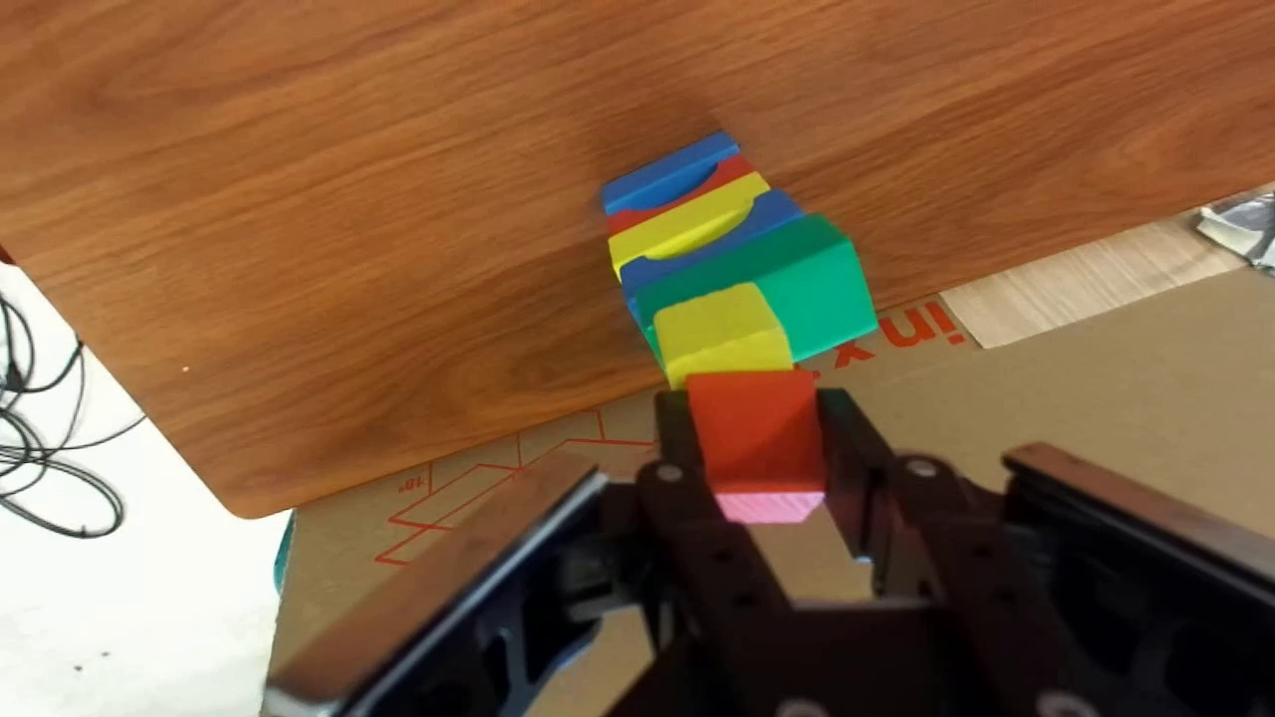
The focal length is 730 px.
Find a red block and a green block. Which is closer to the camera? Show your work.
Red block: pixel (757, 432), depth ≈ 16.2 cm
Green block: pixel (821, 293), depth ≈ 20.1 cm
Depths: 16.2 < 20.1
Answer: red block
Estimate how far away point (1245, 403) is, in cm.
31.4
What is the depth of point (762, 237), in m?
0.221
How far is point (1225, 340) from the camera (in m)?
0.336
